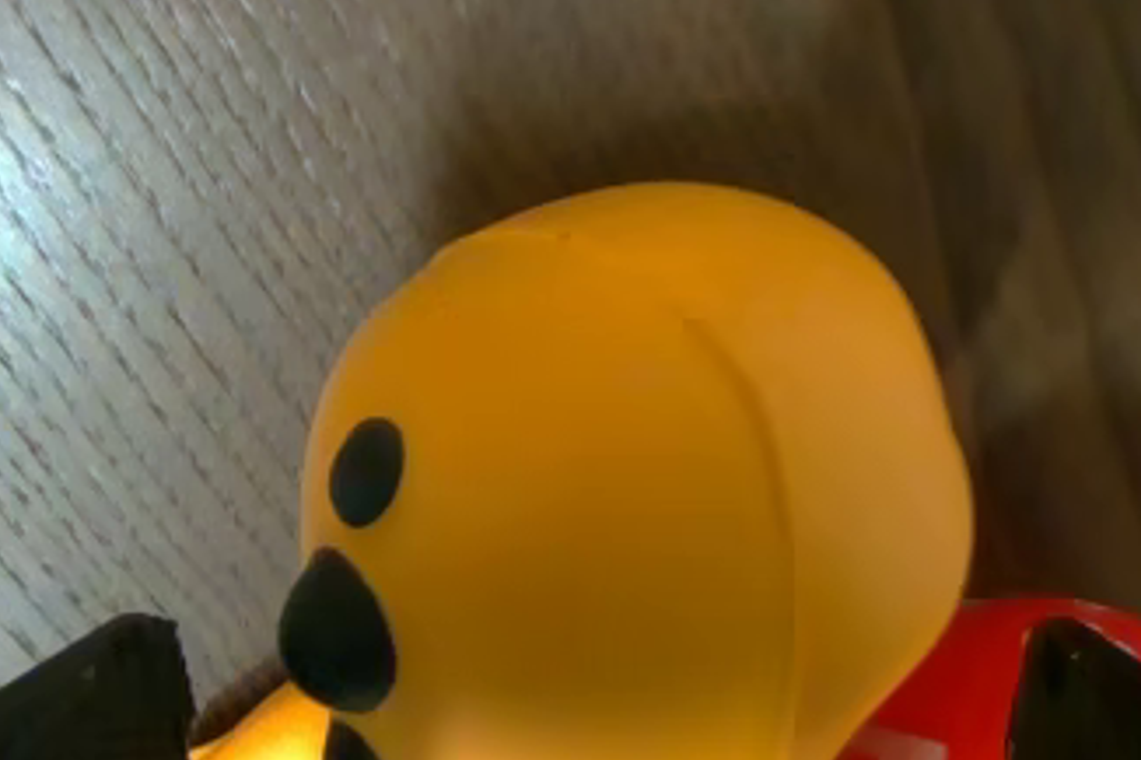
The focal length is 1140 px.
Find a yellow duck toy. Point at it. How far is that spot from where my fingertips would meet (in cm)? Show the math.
Where the fingertips would meet: at (567, 682), depth ≈ 9.5 cm
Yellow duck toy: at (635, 520), depth ≈ 8.9 cm
Ahead = object depth − fingertip depth = 8.9 − 9.5 = -0.6 cm
Right of the fingertips ≈ 0.5 cm
Down from the fingertips ≈ -1.5 cm
Straight-line distance = √(ahead² + right² + down²) = √((-0.6)² + 0.5² + (-1.5)²) = 1.7 cm
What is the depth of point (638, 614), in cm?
8.9
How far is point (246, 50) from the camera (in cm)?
13.5
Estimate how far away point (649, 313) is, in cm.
9.2
